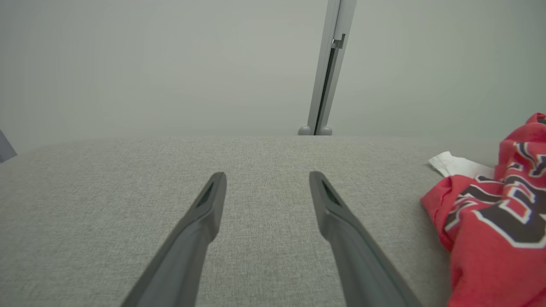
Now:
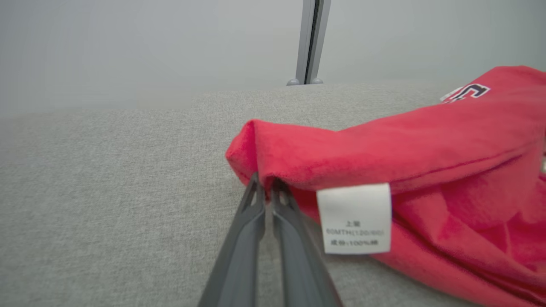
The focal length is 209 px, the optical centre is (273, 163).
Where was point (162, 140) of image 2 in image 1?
[195, 176]
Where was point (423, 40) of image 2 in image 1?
[425, 99]
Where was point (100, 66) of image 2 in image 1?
[139, 102]
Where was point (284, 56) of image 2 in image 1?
[298, 105]
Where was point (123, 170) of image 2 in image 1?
[164, 199]
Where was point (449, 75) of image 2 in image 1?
[452, 130]
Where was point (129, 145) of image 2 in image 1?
[169, 178]
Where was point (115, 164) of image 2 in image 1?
[157, 193]
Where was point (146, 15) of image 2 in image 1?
[185, 65]
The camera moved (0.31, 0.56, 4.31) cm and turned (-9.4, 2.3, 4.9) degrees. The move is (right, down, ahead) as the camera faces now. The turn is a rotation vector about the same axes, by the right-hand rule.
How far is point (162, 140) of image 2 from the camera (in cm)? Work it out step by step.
Match in image 1: (195, 176)
Lens distortion: small
With the camera's turn undone = (195, 176) rotated by (9.4, -2.3, -4.9) degrees = (185, 149)
Parallax in x = 185 - 162 = 23 px
Pixels from centre = 185 - 273 = -88 px
Depth = (focal length * move right - pixels from centre * move ahead) / parallax = (209 * 0.31 - (-88) * 4.31) / 23 = (64.79 - (-379.28)) / 23 = 444.07 / 23 = 19.3 cm
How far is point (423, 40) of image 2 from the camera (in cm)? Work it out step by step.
Match in image 1: (425, 99)
Lens distortion: too large to triangulate
Depth: about 58.8 cm
